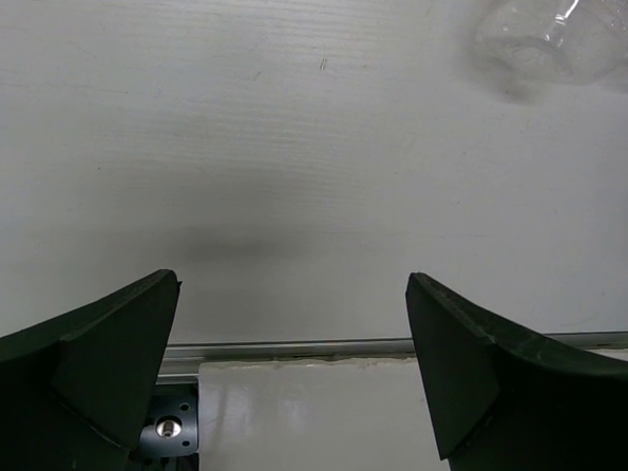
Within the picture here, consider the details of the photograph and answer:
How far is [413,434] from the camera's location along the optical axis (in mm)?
383

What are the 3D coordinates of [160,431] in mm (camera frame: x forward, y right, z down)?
(330, -124, 158)

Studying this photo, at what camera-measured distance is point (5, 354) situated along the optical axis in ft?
0.237

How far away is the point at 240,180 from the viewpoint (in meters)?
0.264

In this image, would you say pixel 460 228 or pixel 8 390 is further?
pixel 460 228

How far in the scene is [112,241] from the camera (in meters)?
0.265

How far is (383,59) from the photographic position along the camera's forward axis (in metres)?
0.249

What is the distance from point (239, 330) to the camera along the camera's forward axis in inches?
12.19

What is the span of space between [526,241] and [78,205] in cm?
32.0

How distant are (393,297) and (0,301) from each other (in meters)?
0.275

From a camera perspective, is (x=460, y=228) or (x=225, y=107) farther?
(x=460, y=228)

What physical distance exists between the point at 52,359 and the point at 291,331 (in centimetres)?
24.9

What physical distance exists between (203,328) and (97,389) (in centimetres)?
21.5

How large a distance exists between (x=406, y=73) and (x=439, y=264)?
5.61 inches

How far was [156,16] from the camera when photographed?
0.718ft

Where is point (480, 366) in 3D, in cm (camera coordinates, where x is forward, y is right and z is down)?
(8.7, 3.5, 2.8)

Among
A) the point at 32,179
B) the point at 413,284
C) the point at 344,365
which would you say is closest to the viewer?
the point at 413,284

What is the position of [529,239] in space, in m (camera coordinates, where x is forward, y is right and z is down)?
(0.323, 0.167, 0.003)

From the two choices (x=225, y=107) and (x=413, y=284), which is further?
(x=225, y=107)

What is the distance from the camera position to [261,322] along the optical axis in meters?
0.310

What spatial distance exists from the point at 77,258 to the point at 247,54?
0.553 ft

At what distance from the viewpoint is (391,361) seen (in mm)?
346

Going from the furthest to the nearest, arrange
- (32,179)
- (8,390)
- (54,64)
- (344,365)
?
(344,365)
(32,179)
(54,64)
(8,390)
